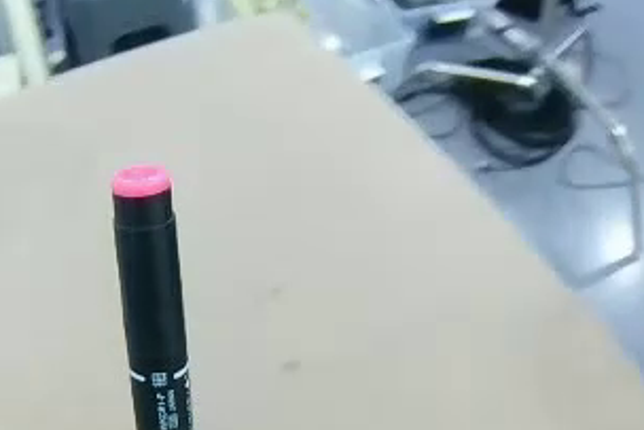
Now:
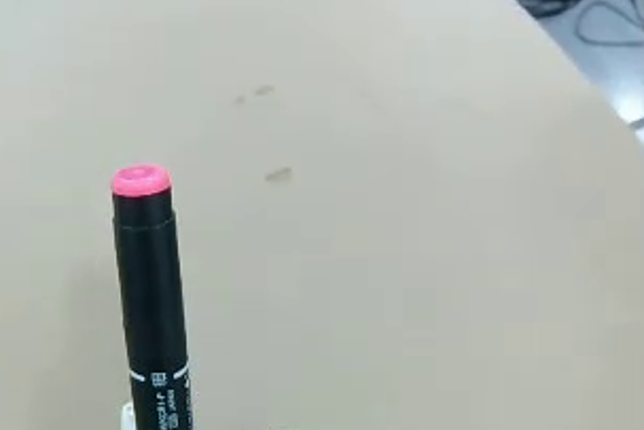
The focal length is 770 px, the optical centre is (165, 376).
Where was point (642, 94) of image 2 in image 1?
[625, 232]
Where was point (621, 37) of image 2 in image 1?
[604, 179]
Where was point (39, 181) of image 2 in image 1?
[95, 363]
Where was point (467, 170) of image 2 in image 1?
[440, 353]
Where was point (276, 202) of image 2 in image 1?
[288, 384]
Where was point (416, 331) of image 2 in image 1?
out of view
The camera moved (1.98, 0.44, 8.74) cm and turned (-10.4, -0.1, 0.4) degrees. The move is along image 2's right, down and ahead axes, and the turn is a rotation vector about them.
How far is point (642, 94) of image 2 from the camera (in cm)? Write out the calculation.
Same point in image 1: (625, 232)
Lens distortion: too large to triangulate
Depth by eye ≈ 137.1 cm
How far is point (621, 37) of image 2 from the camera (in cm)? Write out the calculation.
Same point in image 1: (604, 179)
Lens distortion: too large to triangulate
Depth by eye ≈ 144.4 cm
